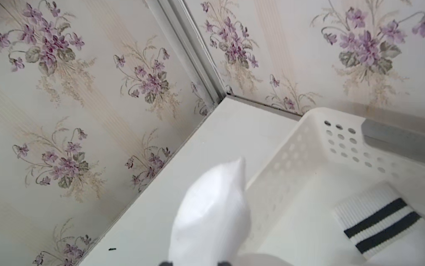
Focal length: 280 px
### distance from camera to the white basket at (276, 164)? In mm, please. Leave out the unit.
352

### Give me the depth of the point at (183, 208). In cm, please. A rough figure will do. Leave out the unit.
13

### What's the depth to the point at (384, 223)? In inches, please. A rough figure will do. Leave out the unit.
13

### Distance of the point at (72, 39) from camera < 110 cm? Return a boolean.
true

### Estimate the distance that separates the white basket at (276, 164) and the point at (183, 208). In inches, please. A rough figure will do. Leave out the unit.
9

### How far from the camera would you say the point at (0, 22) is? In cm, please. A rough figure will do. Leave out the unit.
38

